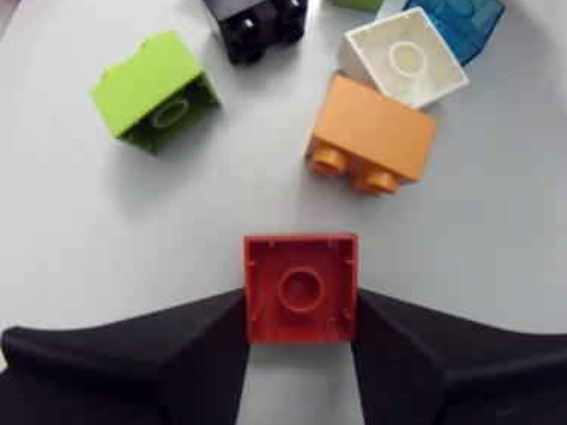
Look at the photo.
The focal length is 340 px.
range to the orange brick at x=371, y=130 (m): 0.09
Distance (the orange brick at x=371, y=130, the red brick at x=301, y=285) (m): 0.04
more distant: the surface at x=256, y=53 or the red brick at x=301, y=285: surface at x=256, y=53
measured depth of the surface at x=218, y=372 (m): 0.07
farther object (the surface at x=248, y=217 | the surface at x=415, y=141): surface at x=248, y=217
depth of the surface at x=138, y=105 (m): 0.09
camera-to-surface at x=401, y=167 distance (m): 0.09
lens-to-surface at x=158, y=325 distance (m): 0.06
